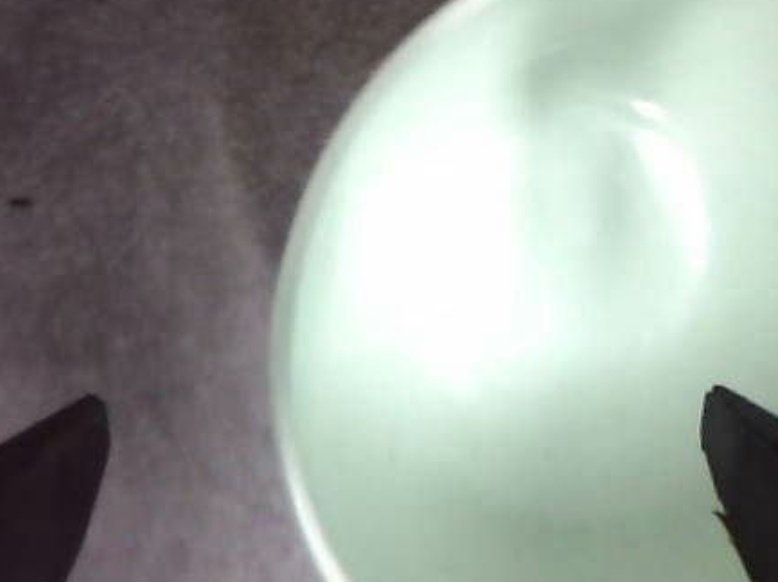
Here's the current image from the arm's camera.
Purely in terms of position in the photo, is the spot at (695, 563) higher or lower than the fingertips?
Lower.

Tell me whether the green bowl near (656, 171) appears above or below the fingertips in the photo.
Above.

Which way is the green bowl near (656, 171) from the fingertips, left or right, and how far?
5.8 cm to the right.

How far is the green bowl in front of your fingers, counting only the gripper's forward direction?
8.1 cm.

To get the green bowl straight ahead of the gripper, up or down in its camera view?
Up.

